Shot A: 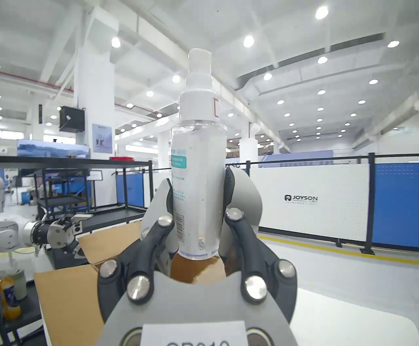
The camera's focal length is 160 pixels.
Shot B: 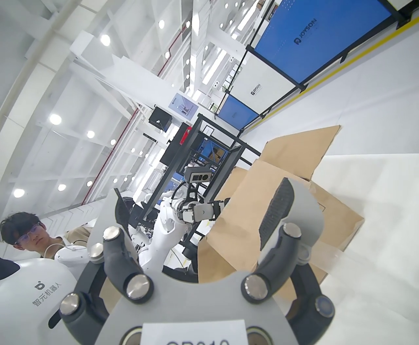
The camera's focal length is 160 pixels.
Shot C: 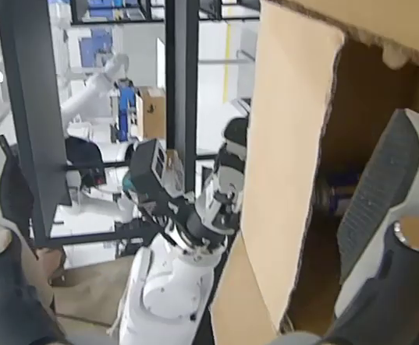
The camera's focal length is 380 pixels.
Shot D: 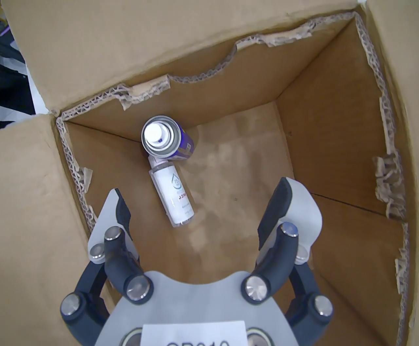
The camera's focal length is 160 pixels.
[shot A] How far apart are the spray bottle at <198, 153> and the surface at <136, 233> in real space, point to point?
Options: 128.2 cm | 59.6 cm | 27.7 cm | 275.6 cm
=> 59.6 cm
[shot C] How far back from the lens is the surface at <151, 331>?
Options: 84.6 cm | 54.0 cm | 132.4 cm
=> 54.0 cm
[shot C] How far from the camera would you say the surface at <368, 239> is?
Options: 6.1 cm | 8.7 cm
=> 8.7 cm
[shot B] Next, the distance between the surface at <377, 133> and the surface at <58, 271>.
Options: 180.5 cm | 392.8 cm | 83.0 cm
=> 180.5 cm
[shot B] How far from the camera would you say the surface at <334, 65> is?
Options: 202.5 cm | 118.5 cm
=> 202.5 cm
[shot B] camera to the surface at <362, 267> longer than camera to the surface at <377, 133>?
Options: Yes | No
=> No
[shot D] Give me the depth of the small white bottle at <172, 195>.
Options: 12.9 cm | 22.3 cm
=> 22.3 cm
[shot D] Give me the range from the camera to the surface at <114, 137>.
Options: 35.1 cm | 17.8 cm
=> 17.8 cm
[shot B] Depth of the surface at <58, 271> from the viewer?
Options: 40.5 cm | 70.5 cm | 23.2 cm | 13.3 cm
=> 40.5 cm
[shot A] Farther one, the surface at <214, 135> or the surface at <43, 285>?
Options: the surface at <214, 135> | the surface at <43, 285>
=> the surface at <43, 285>
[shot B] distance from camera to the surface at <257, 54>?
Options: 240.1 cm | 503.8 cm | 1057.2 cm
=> 240.1 cm
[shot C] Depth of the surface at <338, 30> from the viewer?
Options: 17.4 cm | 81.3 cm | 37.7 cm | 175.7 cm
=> 17.4 cm
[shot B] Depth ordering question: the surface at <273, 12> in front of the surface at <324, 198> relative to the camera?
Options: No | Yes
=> No
